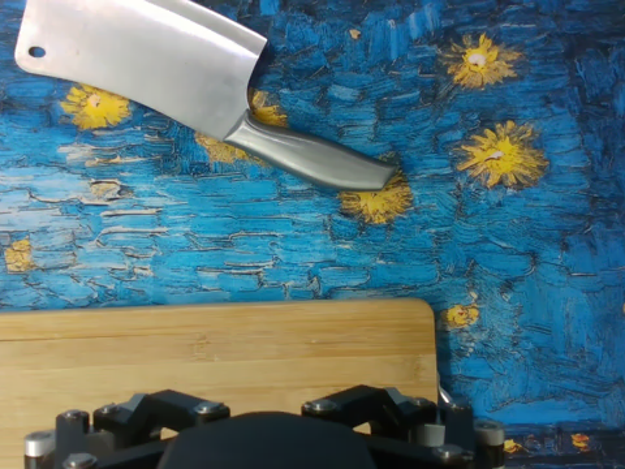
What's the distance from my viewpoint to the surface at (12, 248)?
Roughly 0.404 metres.
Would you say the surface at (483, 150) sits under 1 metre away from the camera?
Yes.
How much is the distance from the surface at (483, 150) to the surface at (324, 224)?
Roughly 0.127 metres.
